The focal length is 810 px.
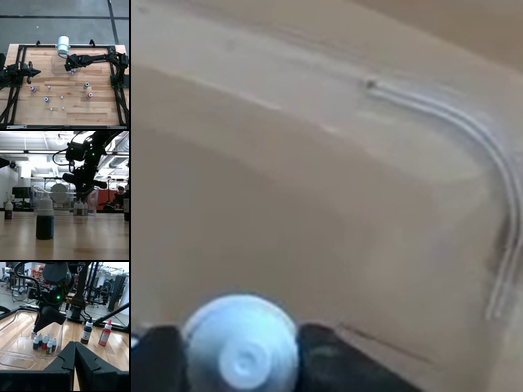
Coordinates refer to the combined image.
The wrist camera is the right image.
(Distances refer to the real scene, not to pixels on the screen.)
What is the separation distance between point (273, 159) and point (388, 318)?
41mm

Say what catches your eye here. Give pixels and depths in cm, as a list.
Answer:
- food coloring bottle (236, 348): 9.9 cm

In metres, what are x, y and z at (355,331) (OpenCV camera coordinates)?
(0.005, 0.028, 0.173)

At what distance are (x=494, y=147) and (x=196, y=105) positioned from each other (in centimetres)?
6.4

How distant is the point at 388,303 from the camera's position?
0.17 meters

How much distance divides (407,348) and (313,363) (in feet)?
0.27

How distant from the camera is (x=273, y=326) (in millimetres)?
103

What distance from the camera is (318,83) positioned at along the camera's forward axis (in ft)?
0.59

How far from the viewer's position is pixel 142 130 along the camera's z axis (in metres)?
0.17

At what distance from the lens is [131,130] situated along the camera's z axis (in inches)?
6.83

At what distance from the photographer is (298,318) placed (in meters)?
0.17

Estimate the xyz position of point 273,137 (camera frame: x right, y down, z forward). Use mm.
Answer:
(-12, -13, 177)

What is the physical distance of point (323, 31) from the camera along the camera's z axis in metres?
0.18

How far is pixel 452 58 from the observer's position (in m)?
0.18

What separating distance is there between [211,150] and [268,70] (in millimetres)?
22
